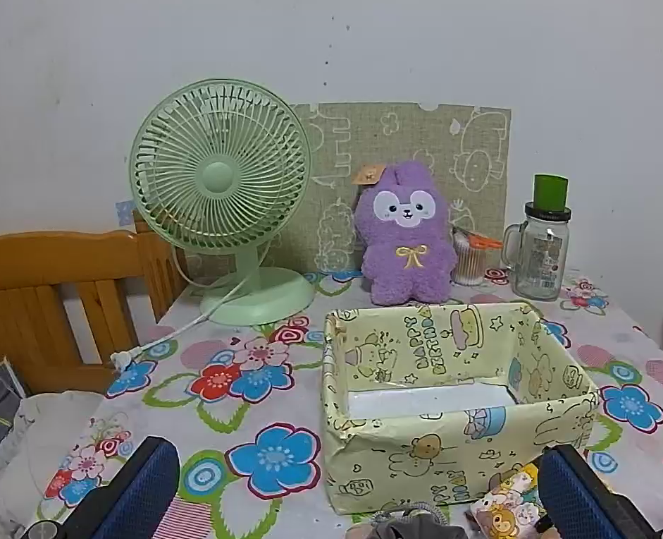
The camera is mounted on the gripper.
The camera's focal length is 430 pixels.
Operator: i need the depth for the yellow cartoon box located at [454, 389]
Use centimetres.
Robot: 40.9 centimetres
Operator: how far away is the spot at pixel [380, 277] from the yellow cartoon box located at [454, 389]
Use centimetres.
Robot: 23.6 centimetres
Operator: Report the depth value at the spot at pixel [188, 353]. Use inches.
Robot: 20.6 inches
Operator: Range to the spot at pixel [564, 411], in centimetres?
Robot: 25.2 centimetres
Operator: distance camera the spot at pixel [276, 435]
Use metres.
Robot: 0.378 metres
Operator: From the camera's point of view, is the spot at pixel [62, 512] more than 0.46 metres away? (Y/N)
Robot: N
